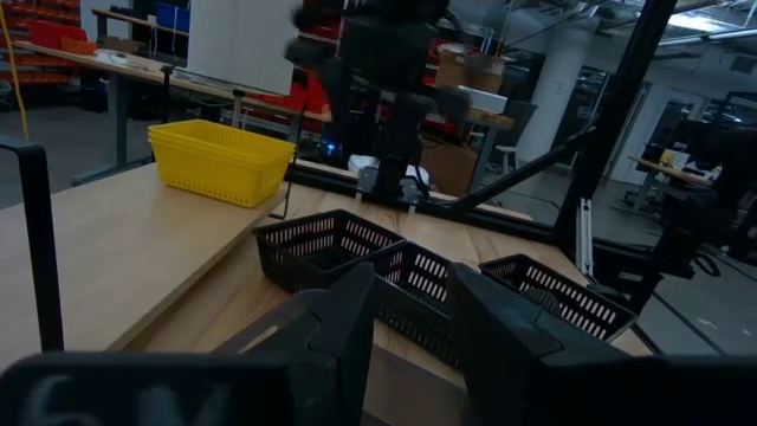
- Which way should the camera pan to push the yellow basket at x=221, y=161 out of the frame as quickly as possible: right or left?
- Right.
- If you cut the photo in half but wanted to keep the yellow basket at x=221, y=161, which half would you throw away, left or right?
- Right.
